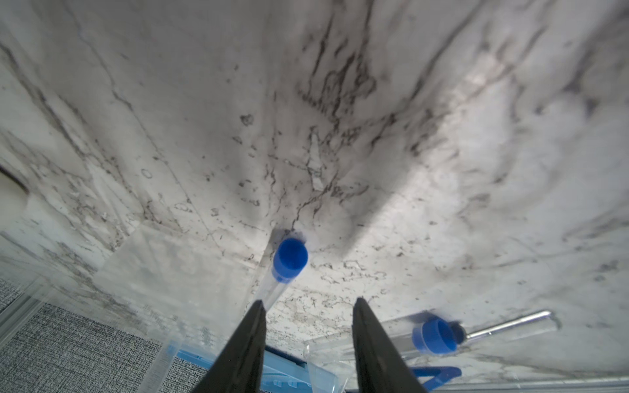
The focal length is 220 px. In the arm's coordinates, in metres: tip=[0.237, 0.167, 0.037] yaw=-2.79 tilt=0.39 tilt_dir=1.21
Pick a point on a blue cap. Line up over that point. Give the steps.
Blue cap: at (291, 254)
Going straight down, the gripper lands at: (317, 254)
Offset right in the image ≈ -0.010 m
Offset up in the image ≈ 0.009 m
Image right, in the arm's axes = (cos(yaw), sin(yaw)) = (cos(-2.79), sin(-2.79)) = (-0.939, -0.344)
Image up, in the arm's axes = (-sin(yaw), cos(yaw)) = (0.344, -0.939)
Move = offset right * image right + offset up * image up = -0.010 * (-0.939, -0.344) + 0.009 * (0.344, -0.939) = (0.012, -0.005) m
New position = tip + move = (0.237, 0.167) + (0.012, -0.005) = (0.249, 0.162) m
Length of the move = sqrt(0.012^2 + (-0.005)^2) = 0.013 m
Lined up to begin with (within 0.02 m)? 0.013 < 0.02, so yes
